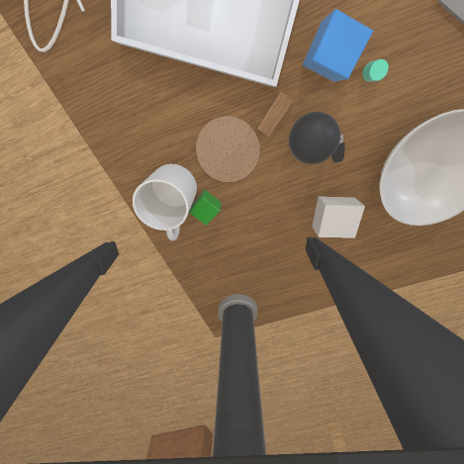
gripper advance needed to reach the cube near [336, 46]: 25 cm.
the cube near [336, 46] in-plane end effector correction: 13 cm to the right and 11 cm up.
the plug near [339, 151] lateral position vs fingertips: 18 cm to the right.
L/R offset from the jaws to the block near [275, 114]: 7 cm to the right.
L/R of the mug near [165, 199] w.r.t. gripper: Left.
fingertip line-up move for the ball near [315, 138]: 12 cm to the right and 2 cm up.
